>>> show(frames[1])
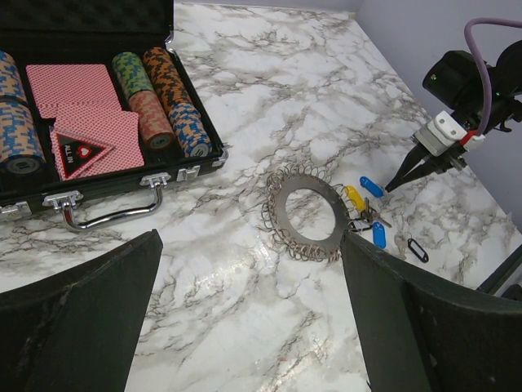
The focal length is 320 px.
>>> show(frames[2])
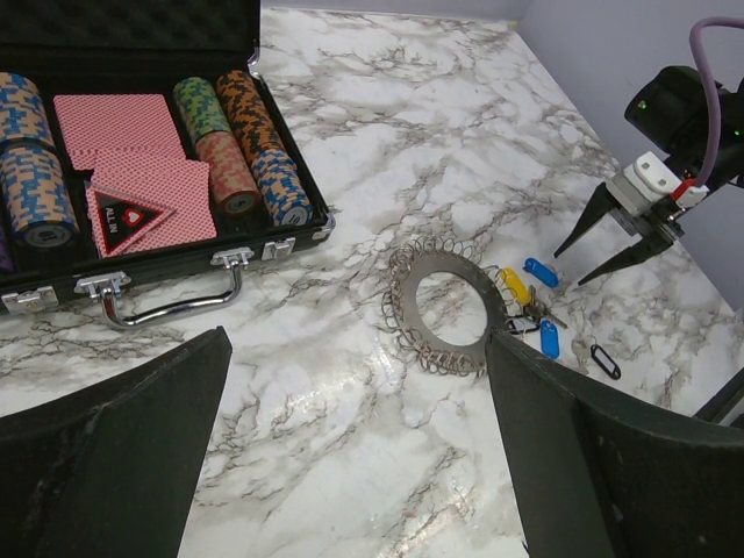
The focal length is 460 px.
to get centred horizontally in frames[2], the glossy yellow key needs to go left.
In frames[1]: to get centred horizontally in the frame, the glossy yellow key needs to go left.
